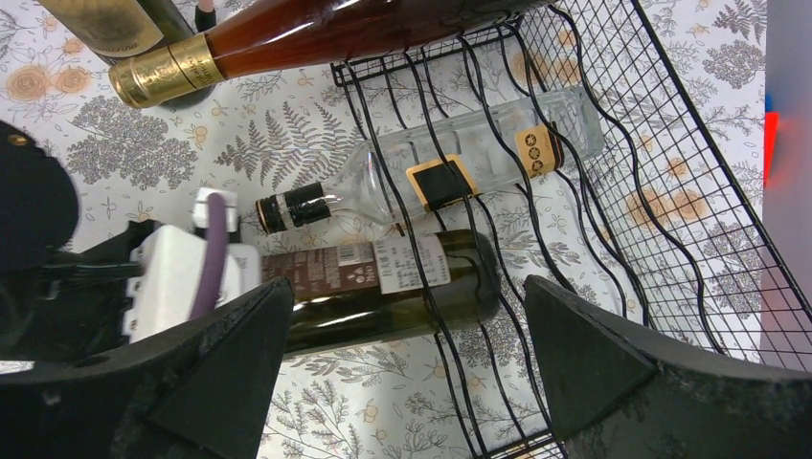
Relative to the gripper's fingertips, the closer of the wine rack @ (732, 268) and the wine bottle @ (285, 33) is the wine bottle.
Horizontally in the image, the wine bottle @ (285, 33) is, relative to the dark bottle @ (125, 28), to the right.
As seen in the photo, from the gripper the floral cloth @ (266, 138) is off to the left.
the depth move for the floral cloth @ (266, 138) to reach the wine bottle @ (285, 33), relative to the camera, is closer
